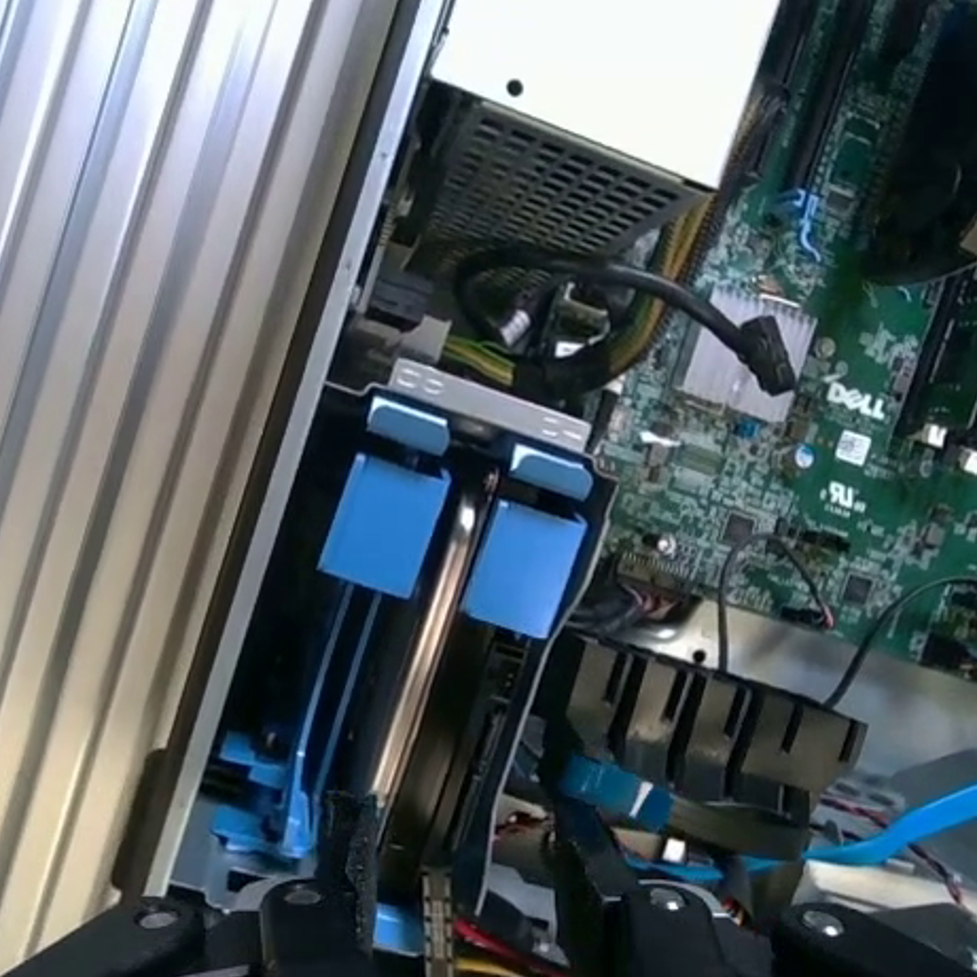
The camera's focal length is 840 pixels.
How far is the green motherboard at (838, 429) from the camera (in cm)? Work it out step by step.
Physical size ≈ 20.9 cm
Opposite edges: (838, 109), (838, 634)
Size in pixels = 634 - 109 = 525 px
Depth = focal length · physical size / size in pixels = 840 · 20.9 / 525 = 33.4 cm
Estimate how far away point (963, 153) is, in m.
0.27
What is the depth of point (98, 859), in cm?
33.5
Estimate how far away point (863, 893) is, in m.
0.26
